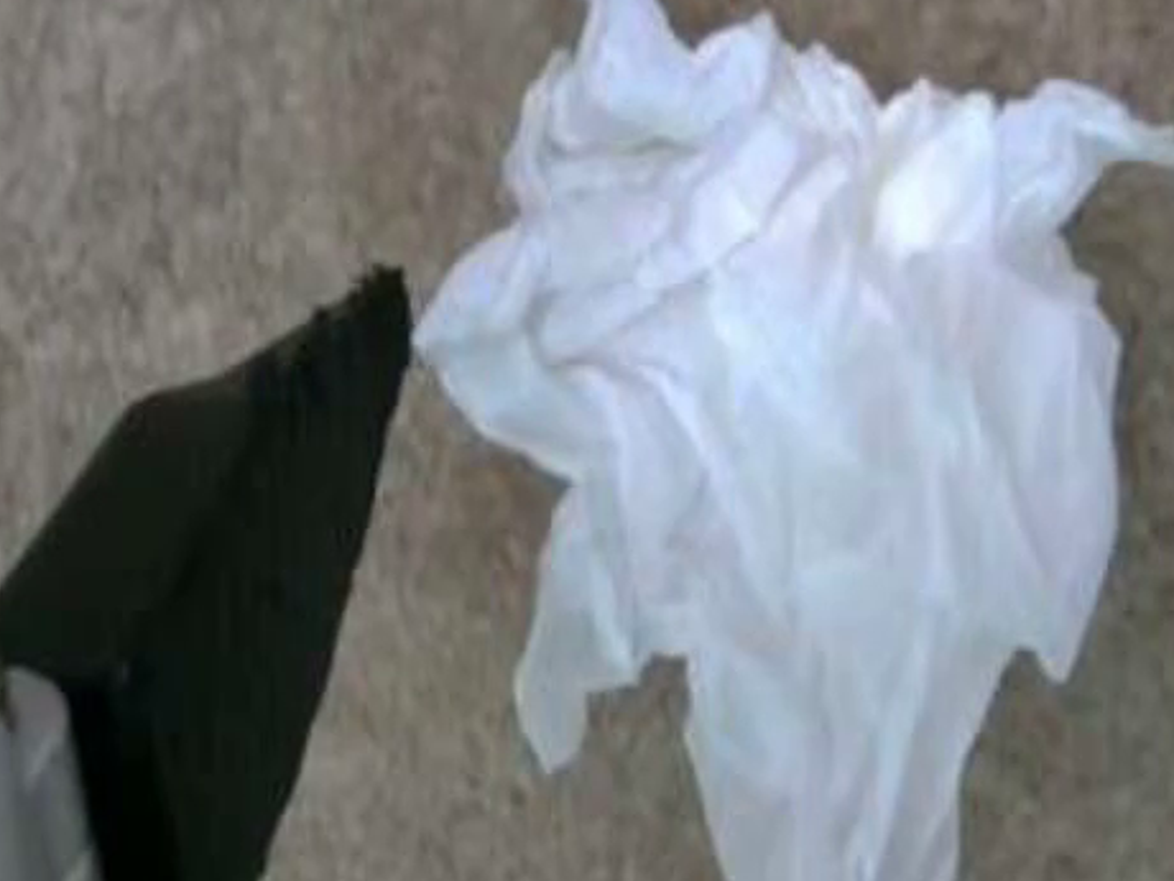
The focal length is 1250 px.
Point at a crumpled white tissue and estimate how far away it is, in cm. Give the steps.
Position in the image: (812, 448)
Edges: (430, 371), (1077, 656)
Size in the image = sqrt((1077 - 430)**2 + (656 - 371)**2) = 707 px
Actual size ~ 7.5 cm
Distance = focal length * actual size / size in the image = 1250 * 7.5 / 707 = 13.3 cm
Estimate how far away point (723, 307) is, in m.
0.130
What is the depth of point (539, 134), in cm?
13.9
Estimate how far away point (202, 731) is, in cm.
8.7
